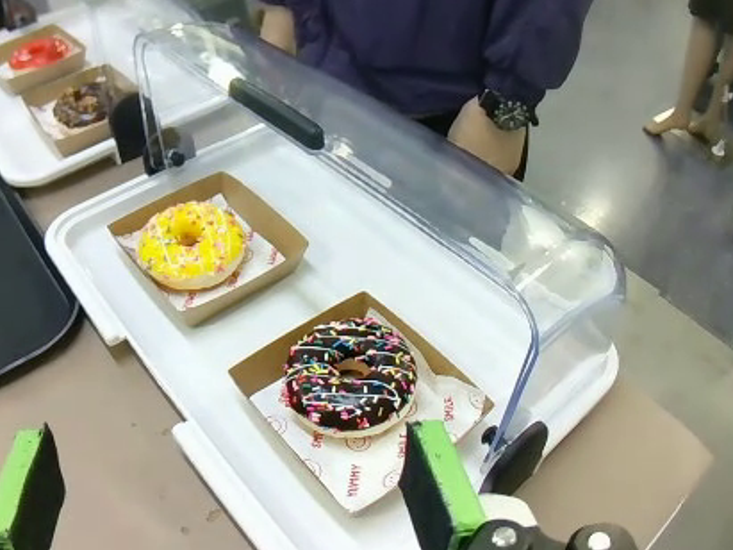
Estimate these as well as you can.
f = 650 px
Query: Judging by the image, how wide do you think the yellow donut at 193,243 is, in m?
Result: approx. 0.094 m
